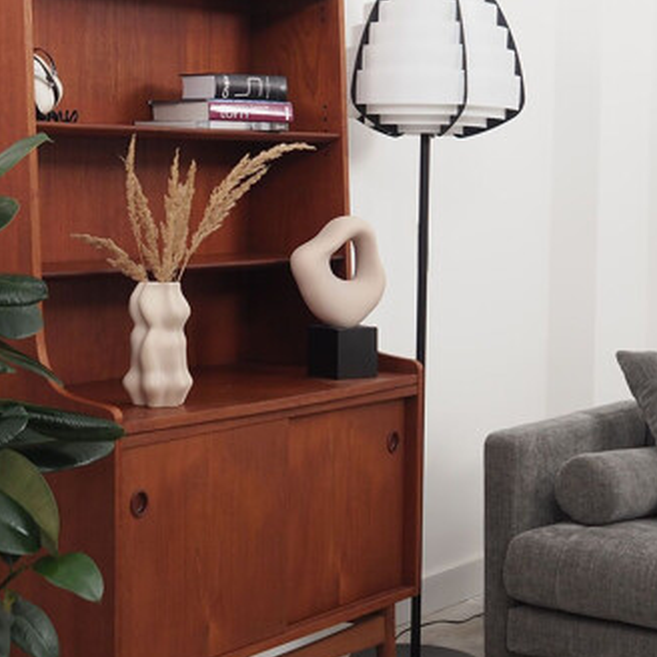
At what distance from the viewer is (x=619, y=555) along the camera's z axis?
4073 mm

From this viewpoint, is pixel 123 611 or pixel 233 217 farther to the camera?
pixel 233 217

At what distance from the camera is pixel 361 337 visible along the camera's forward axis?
385 cm

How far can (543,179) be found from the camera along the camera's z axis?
222 inches

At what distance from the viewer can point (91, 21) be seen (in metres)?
3.62

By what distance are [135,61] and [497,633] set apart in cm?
177

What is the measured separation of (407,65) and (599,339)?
202cm

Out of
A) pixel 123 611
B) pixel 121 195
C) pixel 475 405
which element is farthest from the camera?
pixel 475 405

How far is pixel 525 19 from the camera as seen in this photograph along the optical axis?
549 cm

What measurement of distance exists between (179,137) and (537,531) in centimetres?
140

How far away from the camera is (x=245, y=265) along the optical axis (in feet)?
12.7

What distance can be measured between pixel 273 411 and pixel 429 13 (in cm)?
129

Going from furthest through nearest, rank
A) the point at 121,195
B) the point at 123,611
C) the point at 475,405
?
the point at 475,405 → the point at 121,195 → the point at 123,611

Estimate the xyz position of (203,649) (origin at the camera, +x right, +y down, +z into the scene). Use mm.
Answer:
(-258, 661, 3322)

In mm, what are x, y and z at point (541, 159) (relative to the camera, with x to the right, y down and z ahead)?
(730, -583, 5628)

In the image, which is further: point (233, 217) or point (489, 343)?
point (489, 343)

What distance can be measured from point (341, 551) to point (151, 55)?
4.09 ft

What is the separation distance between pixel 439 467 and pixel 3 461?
263cm

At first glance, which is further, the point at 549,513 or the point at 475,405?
the point at 475,405

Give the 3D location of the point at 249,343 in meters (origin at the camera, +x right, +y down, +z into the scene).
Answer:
(-0.20, 0.04, 4.13)

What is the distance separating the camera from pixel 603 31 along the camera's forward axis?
5.77m

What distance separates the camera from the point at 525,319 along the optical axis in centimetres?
560

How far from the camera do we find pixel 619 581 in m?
4.05
